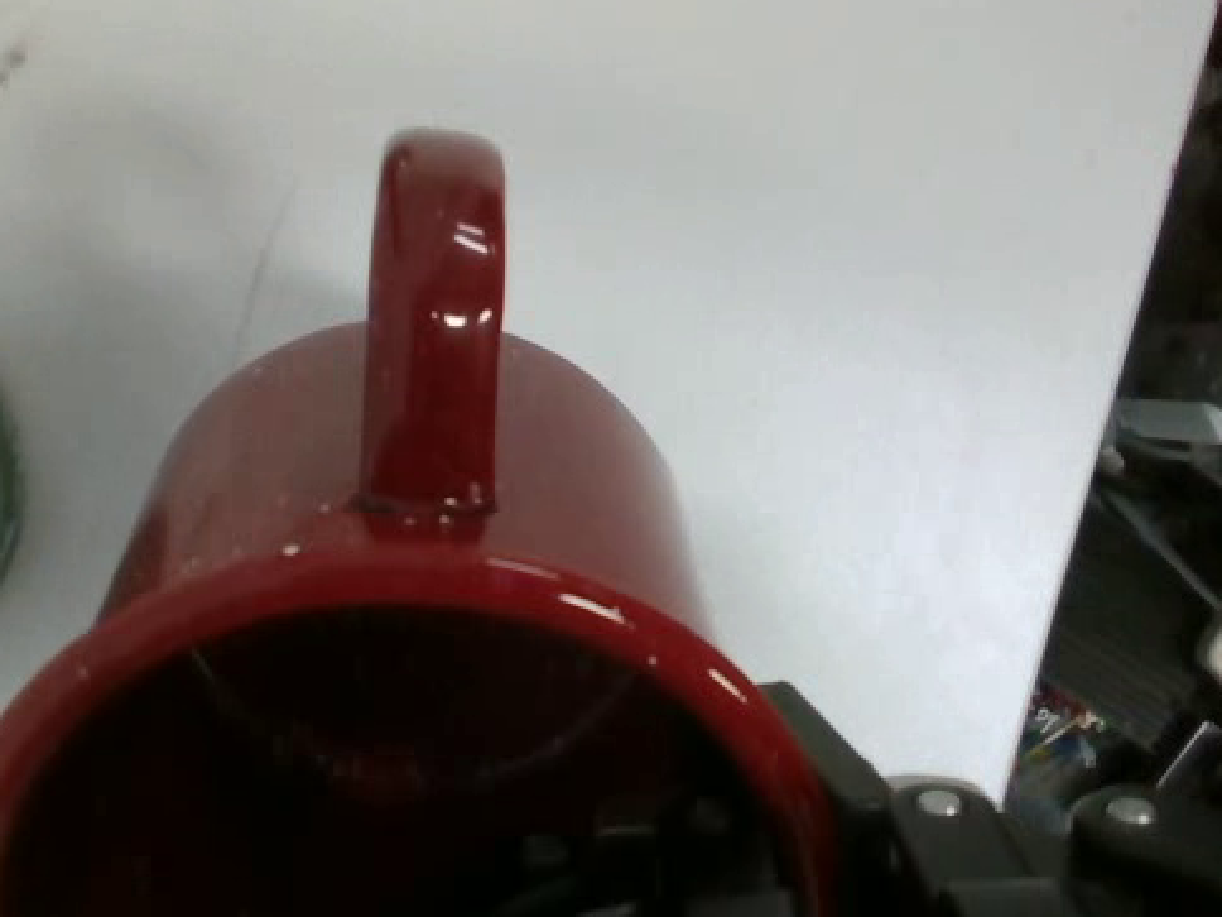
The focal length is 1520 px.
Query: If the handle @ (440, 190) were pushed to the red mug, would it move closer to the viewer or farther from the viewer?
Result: Farther.
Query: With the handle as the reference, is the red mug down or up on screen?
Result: Down.
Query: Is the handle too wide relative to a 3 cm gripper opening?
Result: Nope.
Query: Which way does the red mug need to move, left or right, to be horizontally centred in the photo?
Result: Right.
